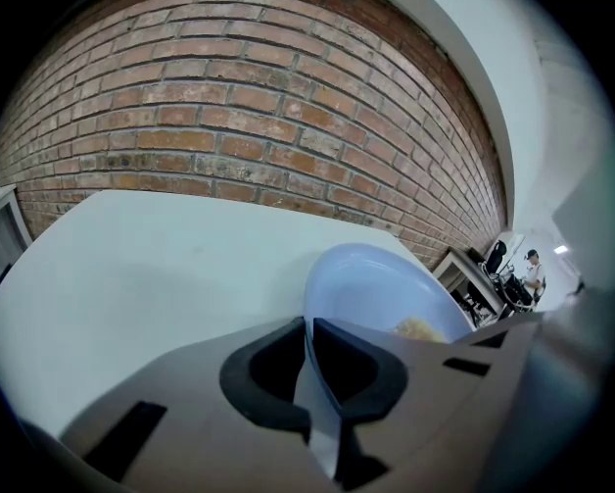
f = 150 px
Range to point (184, 341)?
=> 8.8 centimeters
From this vantage point, how far off is point (350, 190)?
=> 43.6 centimeters
At what distance from the camera does point (248, 123) appear?
=> 27.1 centimeters
